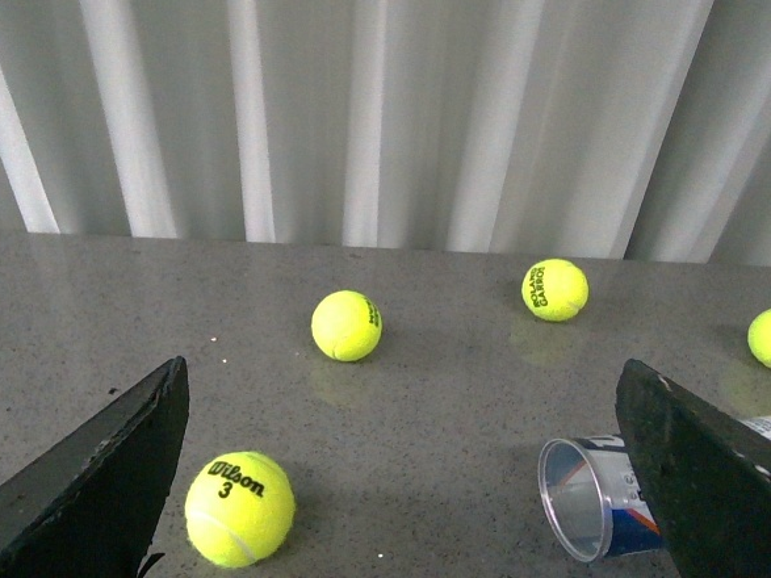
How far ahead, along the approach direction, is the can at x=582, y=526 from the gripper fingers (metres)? 0.156 metres from the fingertips.
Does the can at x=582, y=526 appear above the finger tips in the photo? No.
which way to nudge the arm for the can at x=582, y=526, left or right The answer is right.
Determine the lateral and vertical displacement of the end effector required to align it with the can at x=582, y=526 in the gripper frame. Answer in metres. It's 0.159 metres right and 0.279 metres down.
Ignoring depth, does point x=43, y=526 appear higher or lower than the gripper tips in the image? In the image, point x=43, y=526 appears lower than the gripper tips.
